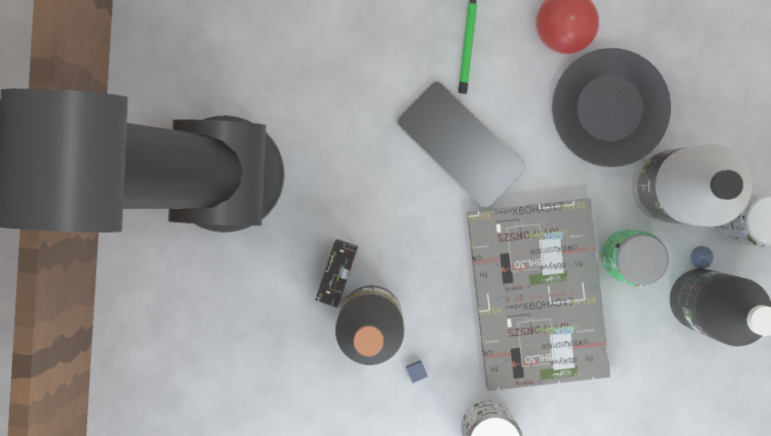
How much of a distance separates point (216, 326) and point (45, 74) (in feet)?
1.430

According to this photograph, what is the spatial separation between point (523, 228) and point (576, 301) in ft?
0.359

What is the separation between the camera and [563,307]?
172.0cm

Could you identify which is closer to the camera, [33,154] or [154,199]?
[33,154]

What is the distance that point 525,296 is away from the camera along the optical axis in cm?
172.0

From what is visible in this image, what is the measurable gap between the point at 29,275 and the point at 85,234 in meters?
0.224

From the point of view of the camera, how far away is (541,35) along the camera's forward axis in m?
1.696

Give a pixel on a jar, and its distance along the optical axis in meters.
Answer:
[635,257], 1.629 meters

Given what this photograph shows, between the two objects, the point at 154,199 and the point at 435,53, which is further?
the point at 435,53

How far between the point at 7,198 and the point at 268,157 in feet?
1.830

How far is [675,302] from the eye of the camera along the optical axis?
67.42 inches

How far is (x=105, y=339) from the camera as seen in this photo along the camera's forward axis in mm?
1746

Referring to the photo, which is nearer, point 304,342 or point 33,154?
point 33,154

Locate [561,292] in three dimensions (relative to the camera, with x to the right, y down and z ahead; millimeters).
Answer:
(213, 91, 1720)

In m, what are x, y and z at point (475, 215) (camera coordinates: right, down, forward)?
(0.108, -0.003, 1.718)

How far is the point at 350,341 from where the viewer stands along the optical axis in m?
1.523

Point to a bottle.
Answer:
[693, 185]

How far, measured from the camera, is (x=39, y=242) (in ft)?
4.745

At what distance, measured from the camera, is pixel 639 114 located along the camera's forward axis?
68.41 inches
